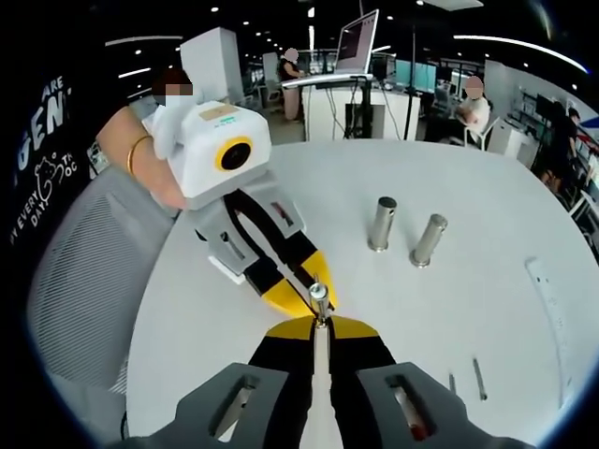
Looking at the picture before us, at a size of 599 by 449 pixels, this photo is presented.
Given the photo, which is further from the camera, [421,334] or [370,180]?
[370,180]

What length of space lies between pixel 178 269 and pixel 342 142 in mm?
445

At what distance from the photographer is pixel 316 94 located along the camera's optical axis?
4.984 feet

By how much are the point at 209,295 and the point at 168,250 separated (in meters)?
0.120

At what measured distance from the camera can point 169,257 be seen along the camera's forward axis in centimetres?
23.2

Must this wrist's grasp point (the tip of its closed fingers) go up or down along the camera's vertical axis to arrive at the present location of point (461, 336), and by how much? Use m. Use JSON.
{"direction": "down", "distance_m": 0.046}

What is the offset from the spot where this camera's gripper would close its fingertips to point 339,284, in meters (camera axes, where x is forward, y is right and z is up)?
(0.071, 0.023, 0.005)

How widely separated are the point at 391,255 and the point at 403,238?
0.035m

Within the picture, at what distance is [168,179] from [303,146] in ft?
1.240

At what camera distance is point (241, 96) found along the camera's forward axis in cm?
336.6

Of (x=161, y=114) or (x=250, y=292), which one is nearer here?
(x=161, y=114)

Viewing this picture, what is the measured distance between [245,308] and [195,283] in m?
0.078

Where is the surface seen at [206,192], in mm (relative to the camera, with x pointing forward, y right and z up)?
(120, -72, 25)

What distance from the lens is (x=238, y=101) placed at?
10.717 feet

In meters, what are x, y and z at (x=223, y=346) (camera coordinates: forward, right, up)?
(0.151, -0.085, -0.112)

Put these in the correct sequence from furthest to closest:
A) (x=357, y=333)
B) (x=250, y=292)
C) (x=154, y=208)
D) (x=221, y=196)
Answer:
(x=154, y=208) > (x=250, y=292) > (x=221, y=196) > (x=357, y=333)

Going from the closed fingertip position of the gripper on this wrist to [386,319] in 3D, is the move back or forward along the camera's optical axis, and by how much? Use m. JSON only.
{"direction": "forward", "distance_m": 0.039}

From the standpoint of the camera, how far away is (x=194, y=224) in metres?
0.132

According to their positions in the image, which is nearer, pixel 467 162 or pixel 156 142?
pixel 156 142

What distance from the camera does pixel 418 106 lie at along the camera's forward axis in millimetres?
1475

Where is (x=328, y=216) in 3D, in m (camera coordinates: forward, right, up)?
(0.270, 0.023, 0.017)

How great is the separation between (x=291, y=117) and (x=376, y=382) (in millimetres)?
3916

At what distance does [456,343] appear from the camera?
131mm

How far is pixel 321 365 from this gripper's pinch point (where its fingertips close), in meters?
0.056

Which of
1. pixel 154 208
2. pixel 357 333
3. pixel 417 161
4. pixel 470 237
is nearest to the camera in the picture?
pixel 357 333

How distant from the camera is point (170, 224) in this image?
0.280m

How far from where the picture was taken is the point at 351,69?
0.491m
